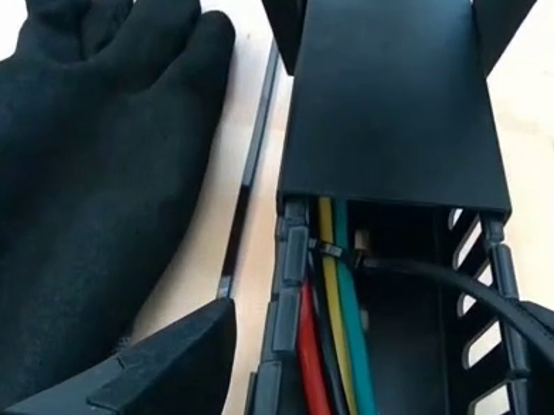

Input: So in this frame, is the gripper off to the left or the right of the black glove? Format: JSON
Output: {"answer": "right"}
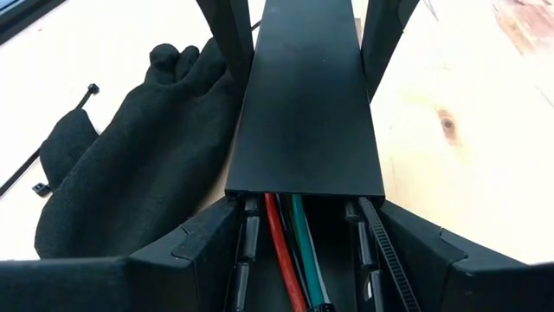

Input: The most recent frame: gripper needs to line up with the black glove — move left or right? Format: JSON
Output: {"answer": "left"}
